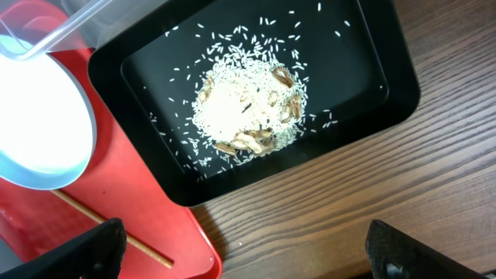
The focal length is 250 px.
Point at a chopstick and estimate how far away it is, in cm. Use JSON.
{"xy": [149, 250], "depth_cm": 35.9}
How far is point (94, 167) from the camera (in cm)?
32.5
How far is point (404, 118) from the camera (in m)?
0.23
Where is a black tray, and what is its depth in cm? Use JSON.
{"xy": [364, 77], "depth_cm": 25.1}
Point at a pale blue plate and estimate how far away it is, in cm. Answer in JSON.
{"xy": [39, 116], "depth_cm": 30.5}
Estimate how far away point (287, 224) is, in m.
0.33
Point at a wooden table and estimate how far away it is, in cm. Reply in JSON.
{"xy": [349, 202], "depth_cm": 30.4}
